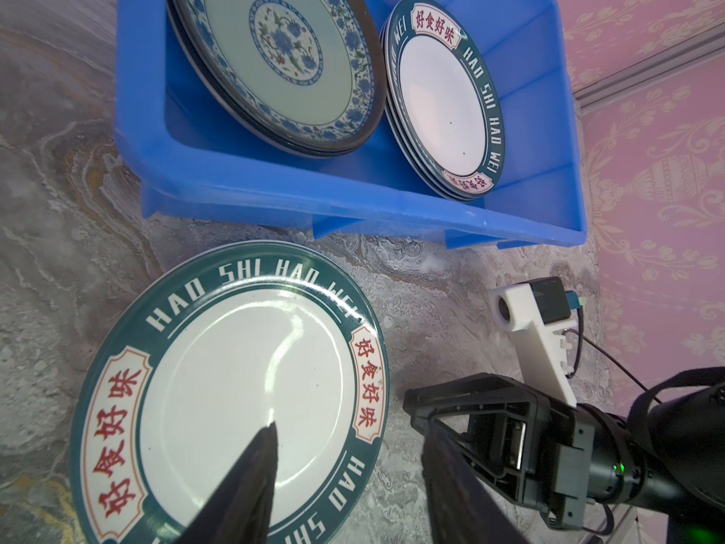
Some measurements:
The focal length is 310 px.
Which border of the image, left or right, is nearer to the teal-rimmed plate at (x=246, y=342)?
left

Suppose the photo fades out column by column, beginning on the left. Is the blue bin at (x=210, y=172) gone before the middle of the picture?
yes

